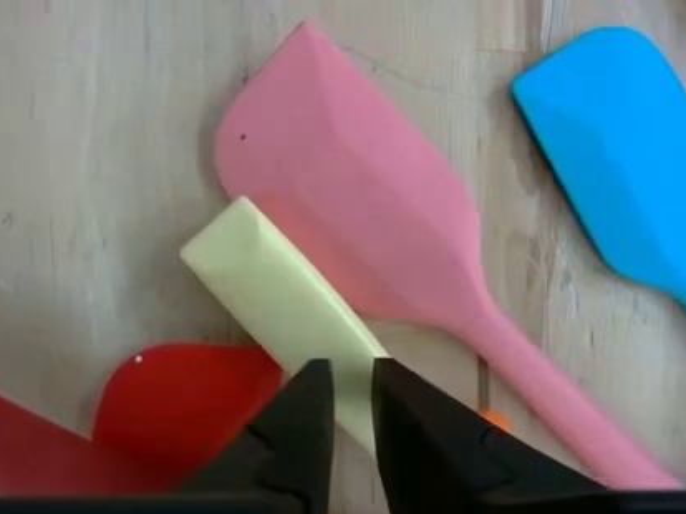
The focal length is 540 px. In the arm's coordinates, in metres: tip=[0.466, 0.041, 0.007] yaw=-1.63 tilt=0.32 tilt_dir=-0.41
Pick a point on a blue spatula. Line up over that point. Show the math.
Blue spatula: pixel (638, 183)
Going straight down, the gripper lands at: (351, 373)
Offset right in the image ≈ 0.067 m
Offset up in the image ≈ 0.043 m
Image right, in the arm's axes = (cos(yaw), sin(yaw)) = (cos(-1.63), sin(-1.63)) = (-0.059, -0.998)
Image up, in the arm's axes = (-sin(yaw), cos(yaw)) = (0.998, -0.059)
Move = offset right × image right + offset up × image up = 0.067 × (-0.059, -0.998) + 0.043 × (0.998, -0.059) = (0.039, -0.069) m
Goal = tip + move = (0.466, 0.041) + (0.039, -0.069) = (0.505, -0.028) m
Length of the move = √(0.039² + (-0.069)²) = 0.079 m
Lined up already (within 0.02 m)? 0.079 ≥ 0.02, so no
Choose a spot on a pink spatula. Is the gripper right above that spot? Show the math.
Pink spatula: pixel (363, 216)
Going straight down, the gripper lands at: (351, 373)
Offset right in the image ≈ 0.001 m
Offset up in the image ≈ 0.034 m
Image right, in the arm's axes = (cos(yaw), sin(yaw)) = (cos(-1.63), sin(-1.63)) = (-0.059, -0.998)
Image up, in the arm's axes = (-sin(yaw), cos(yaw)) = (0.998, -0.059)
Move = offset right × image right + offset up × image up = 0.001 × (-0.059, -0.998) + 0.034 × (0.998, -0.059) = (0.034, -0.003) m
Goal = tip + move = (0.466, 0.041) + (0.034, -0.003) = (0.500, 0.038) m
Length of the move = √(0.034² + (-0.003)²) = 0.034 m
Lined up (within 0.02 m)? 0.034 ≥ 0.02, so no
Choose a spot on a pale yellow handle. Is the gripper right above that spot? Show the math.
Pale yellow handle: pixel (280, 284)
Going straight down, the gripper lands at: (351, 373)
Offset right in the image ≈ -0.016 m
Offset up in the image ≈ 0.021 m
Image right, in the arm's axes = (cos(yaw), sin(yaw)) = (cos(-1.63), sin(-1.63)) = (-0.059, -0.998)
Image up, in the arm's axes = (-sin(yaw), cos(yaw)) = (0.998, -0.059)
Move = offset right × image right + offset up × image up = -0.016 × (-0.059, -0.998) + 0.021 × (0.998, -0.059) = (0.022, 0.015) m
Goal = tip + move = (0.466, 0.041) + (0.022, 0.015) = (0.488, 0.056) m
Length of the move = √(0.022² + 0.015²) = 0.027 m
Lined up (within 0.02 m)? 0.027 ≥ 0.02, so no
